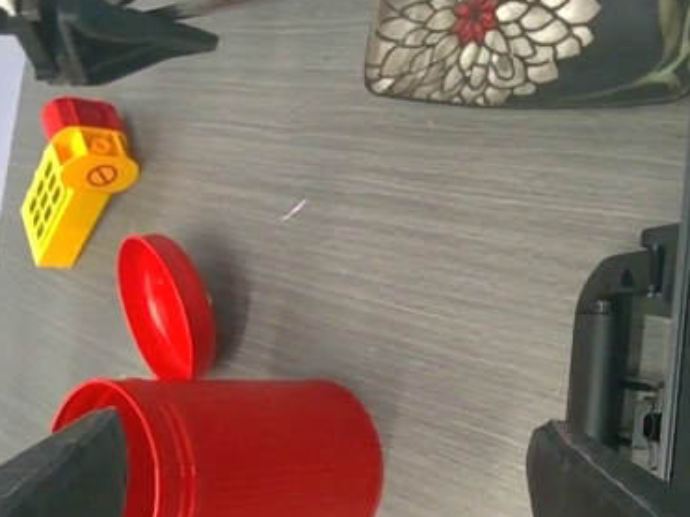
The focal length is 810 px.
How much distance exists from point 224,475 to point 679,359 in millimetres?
205

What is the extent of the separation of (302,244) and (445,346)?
13.1 centimetres

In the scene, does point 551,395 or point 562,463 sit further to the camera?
point 551,395

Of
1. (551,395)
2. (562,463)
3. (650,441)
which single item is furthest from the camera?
(551,395)

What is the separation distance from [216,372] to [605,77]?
0.324m

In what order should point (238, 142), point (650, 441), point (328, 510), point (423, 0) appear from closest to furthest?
point (650, 441), point (328, 510), point (423, 0), point (238, 142)

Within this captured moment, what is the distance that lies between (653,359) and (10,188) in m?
0.665

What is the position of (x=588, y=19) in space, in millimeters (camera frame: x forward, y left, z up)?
(394, -116, 112)

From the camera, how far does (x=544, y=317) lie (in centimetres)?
39.9

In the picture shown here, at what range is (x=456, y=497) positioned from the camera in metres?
0.418

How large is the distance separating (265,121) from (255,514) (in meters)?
0.279

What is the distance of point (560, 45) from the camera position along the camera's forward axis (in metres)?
0.401

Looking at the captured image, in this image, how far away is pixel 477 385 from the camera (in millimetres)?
419

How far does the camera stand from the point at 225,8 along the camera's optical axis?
57.5 cm

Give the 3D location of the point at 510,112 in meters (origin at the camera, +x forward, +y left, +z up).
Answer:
(0.428, -0.086, 0.075)

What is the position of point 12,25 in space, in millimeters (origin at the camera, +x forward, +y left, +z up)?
(398, 160, 112)

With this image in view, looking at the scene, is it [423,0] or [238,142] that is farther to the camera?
[238,142]

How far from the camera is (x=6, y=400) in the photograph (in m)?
0.776

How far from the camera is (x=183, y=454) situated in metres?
0.356

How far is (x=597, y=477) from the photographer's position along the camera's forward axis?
0.109m

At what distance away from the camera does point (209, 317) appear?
0.526 m

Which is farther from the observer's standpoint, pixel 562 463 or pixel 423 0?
pixel 423 0

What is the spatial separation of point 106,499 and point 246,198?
0.439 m
